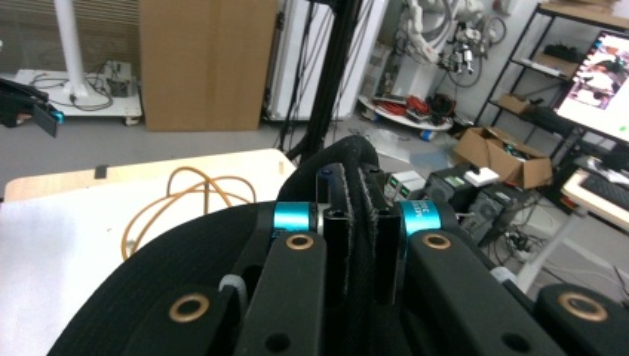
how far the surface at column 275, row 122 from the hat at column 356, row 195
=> Around 2.43 m
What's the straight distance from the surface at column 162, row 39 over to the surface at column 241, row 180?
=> Around 1.43 m
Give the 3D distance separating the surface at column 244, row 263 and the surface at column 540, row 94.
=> Around 3.50 m
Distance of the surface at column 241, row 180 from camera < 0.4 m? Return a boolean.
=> False
